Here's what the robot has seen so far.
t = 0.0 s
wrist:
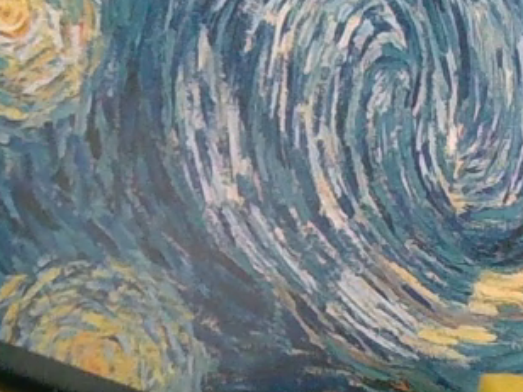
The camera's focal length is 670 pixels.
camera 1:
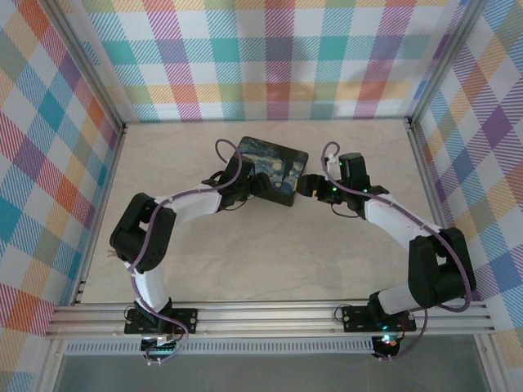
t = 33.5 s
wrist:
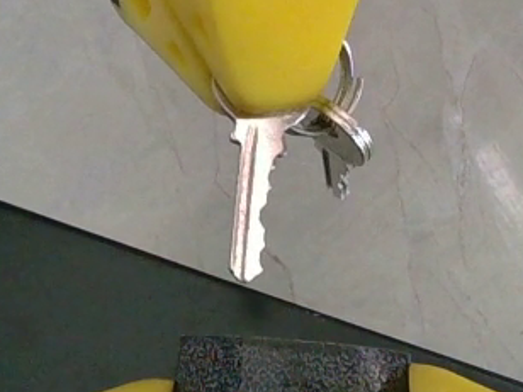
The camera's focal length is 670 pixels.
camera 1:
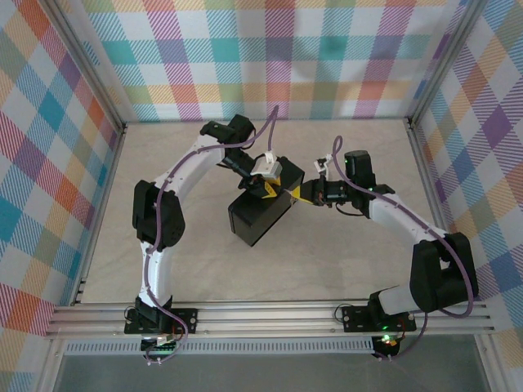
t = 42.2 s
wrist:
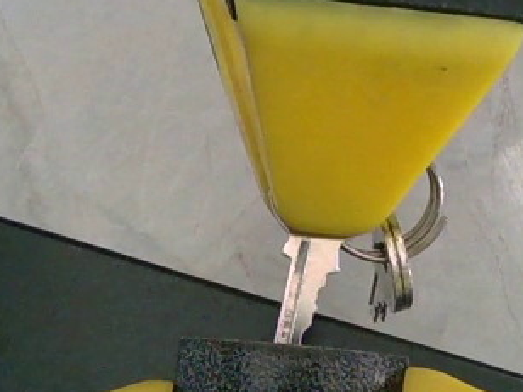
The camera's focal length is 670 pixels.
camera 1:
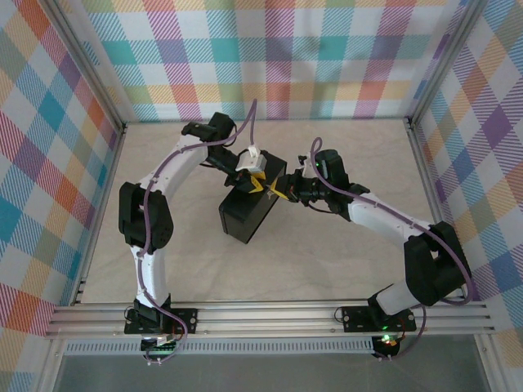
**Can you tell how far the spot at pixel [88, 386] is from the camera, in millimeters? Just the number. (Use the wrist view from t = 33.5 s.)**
104

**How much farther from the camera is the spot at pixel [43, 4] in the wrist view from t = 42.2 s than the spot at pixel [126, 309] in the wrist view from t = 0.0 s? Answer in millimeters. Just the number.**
286

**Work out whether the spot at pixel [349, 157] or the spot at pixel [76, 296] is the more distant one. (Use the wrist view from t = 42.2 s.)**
spot at pixel [76, 296]

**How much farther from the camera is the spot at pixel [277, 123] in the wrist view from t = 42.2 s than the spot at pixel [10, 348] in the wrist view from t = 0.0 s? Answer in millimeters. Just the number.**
29

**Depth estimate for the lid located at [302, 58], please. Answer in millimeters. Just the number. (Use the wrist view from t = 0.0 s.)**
78

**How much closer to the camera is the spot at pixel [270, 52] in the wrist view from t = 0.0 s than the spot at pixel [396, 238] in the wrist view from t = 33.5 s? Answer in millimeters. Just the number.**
216

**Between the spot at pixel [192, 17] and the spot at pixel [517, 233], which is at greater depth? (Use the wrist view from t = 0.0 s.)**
spot at pixel [517, 233]

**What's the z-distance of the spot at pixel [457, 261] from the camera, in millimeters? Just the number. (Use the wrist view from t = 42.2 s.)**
288

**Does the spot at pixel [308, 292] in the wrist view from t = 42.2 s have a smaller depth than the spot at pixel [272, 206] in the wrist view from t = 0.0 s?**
No

